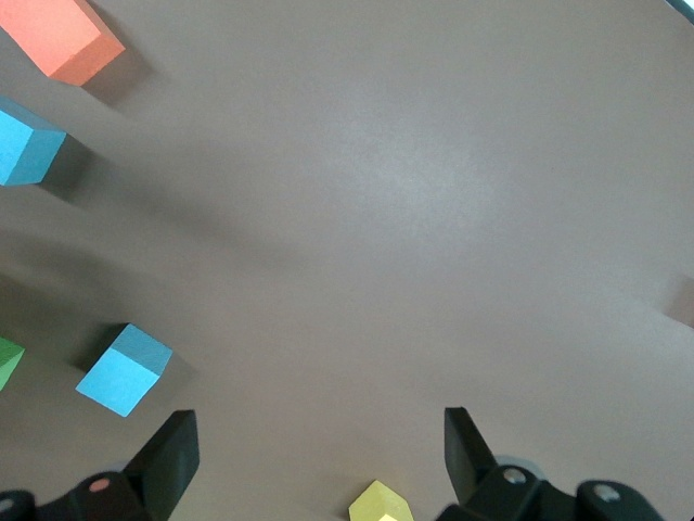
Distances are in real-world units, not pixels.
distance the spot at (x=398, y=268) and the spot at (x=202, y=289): 230 millimetres
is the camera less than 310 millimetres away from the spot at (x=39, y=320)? No
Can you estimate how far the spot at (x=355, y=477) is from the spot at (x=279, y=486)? 104 millimetres
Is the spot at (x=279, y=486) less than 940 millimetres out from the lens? Yes
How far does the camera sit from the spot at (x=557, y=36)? 466 millimetres
